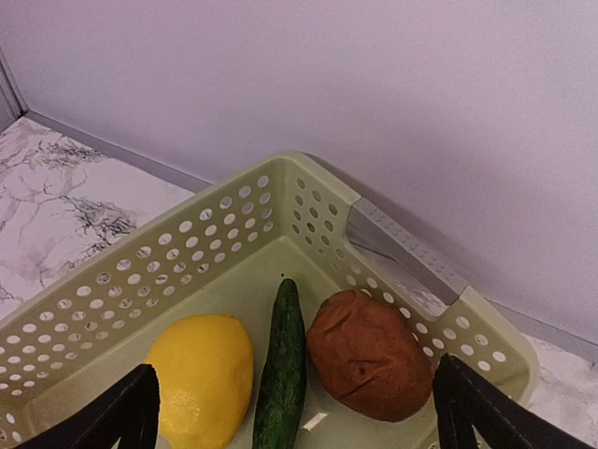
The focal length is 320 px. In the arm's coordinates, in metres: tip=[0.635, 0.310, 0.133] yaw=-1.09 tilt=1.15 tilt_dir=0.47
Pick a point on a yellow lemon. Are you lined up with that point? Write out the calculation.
Yellow lemon: at (200, 357)
Where the gripper would land if lowered straight down: (291, 413)
Gap right in the image ≈ -0.046 m
Gap up in the image ≈ 0.023 m
Image right, in the arm's axes = (cos(yaw), sin(yaw)) = (cos(-1.09), sin(-1.09)) = (0.462, -0.887)
Image up, in the arm's axes = (-sin(yaw), cos(yaw)) = (0.887, 0.462)
Move = gap right × image right + gap up × image up = -0.046 × (0.462, -0.887) + 0.023 × (0.887, 0.462) = (-0.001, 0.051) m
Goal = tip + move = (0.635, 0.310) + (-0.001, 0.051) = (0.634, 0.361) m
Distance to move = √((-0.001)² + 0.051²) = 0.051 m
Lined up (within 0.02 m)? 0.051 ≥ 0.02, so no
